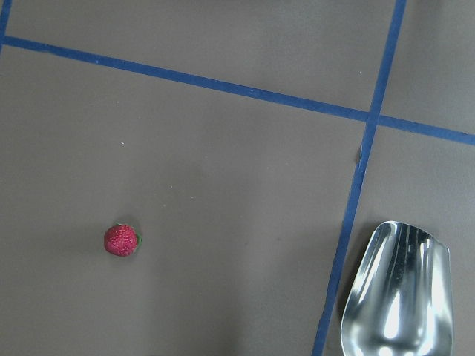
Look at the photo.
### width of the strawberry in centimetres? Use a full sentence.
The span of the strawberry from edge to edge is 3.3 centimetres.

